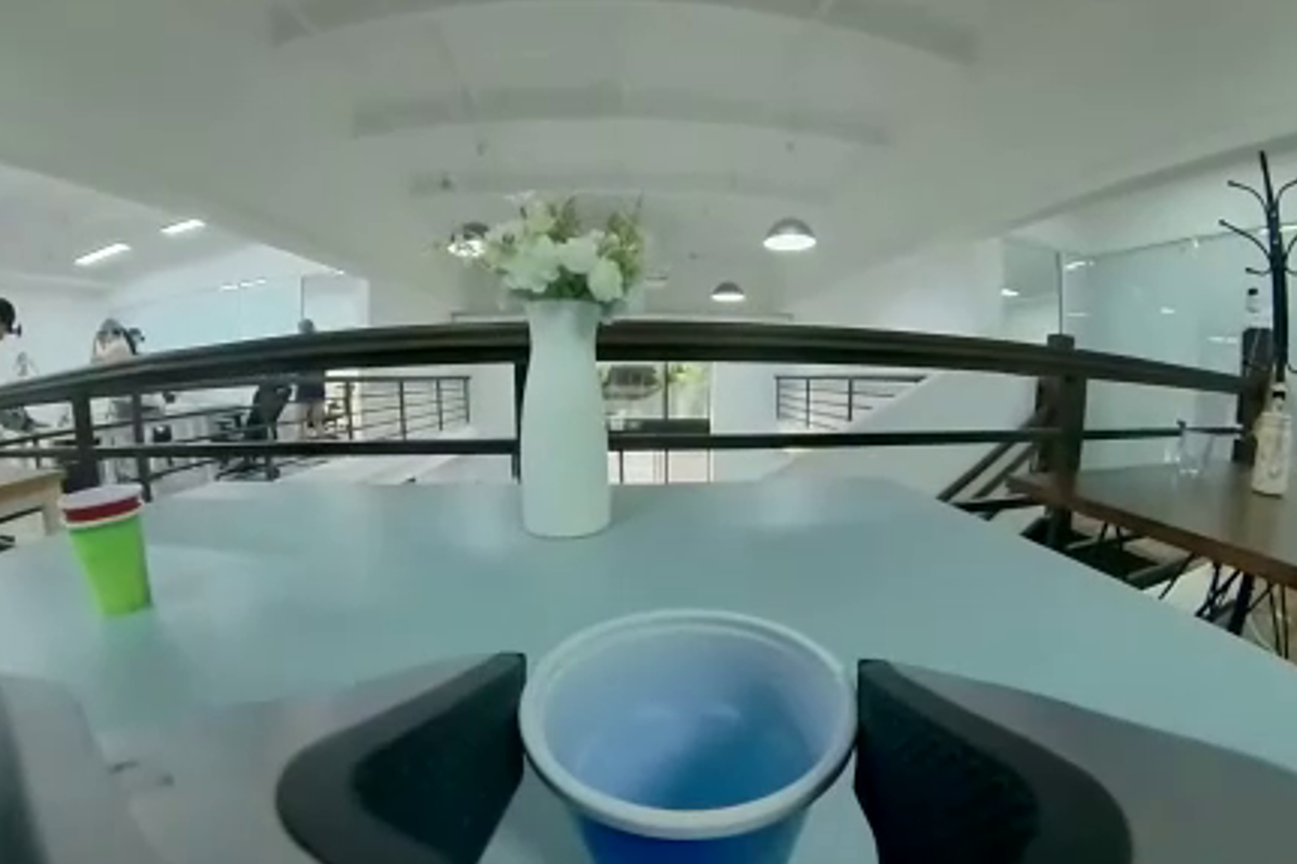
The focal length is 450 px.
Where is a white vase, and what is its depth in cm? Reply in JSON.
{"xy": [561, 425], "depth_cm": 45.9}
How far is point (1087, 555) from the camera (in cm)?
119.2
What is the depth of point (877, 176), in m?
4.704
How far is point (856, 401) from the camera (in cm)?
612.2
